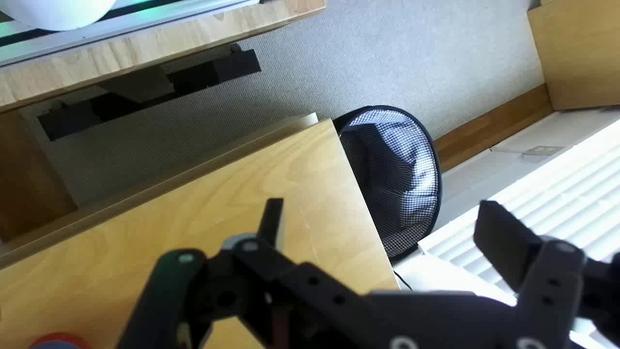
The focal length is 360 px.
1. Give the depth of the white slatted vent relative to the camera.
From where the picture was taken, the white slatted vent is about 937 mm away.
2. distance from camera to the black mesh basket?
The black mesh basket is at a depth of 1012 mm.
